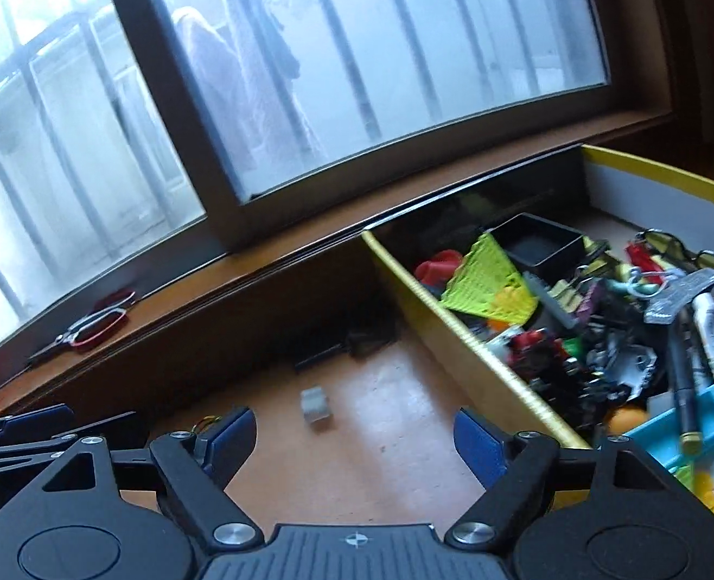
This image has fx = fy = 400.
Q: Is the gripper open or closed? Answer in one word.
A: Open
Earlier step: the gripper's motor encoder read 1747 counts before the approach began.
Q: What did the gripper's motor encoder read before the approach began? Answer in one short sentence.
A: The motor encoder read 1747 counts.
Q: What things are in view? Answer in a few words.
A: Window, scissors, small grey block, box of clutter, gripper
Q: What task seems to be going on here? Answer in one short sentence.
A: The gripper seems to be approaching a small block to pick it up.
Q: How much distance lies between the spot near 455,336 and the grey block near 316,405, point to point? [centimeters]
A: 14.7cm
